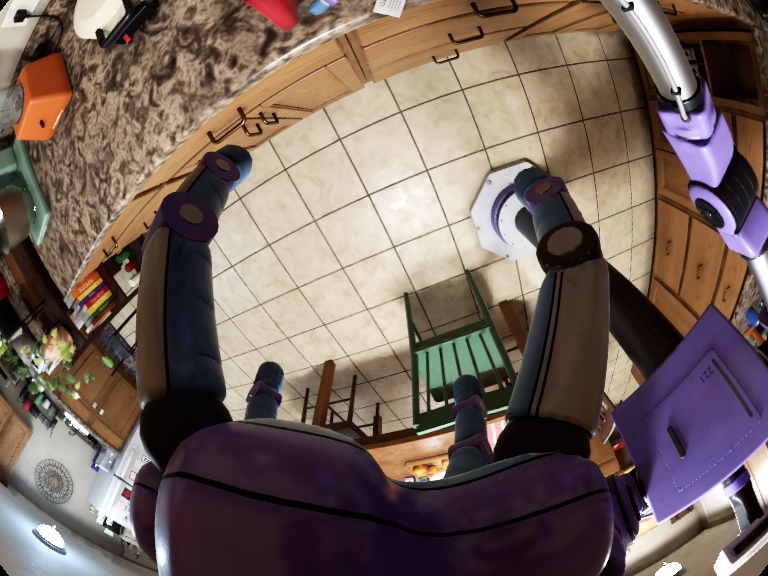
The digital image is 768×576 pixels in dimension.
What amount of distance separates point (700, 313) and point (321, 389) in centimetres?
245.1

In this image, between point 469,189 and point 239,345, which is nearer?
point 469,189

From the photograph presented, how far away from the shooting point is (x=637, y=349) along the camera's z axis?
0.484 meters

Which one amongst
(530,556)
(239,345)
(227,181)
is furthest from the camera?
(239,345)

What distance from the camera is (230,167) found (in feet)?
0.341

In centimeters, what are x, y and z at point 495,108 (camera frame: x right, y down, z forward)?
(51.7, -83.3, 107.2)

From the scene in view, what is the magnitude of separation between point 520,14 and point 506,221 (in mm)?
924

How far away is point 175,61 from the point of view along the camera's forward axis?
0.282 m

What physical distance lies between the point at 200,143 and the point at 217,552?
726mm

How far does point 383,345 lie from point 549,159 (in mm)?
1493

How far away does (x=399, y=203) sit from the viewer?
134.5 cm

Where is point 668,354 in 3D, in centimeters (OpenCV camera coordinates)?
(62.8, 14.7, 39.2)

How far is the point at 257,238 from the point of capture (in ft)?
4.734

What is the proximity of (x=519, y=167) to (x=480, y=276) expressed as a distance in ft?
2.123

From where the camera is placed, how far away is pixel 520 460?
0.042 meters

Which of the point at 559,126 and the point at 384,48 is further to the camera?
the point at 559,126

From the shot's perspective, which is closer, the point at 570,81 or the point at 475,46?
the point at 475,46

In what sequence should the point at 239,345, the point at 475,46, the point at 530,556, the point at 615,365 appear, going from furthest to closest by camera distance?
1. the point at 615,365
2. the point at 239,345
3. the point at 475,46
4. the point at 530,556

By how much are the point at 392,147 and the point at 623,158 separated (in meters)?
1.353

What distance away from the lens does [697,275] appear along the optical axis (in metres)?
0.882

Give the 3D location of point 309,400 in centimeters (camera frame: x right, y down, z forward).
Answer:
(-62.7, 94.7, 221.8)

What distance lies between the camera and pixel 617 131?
3.406 feet

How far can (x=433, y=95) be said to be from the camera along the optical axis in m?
1.059
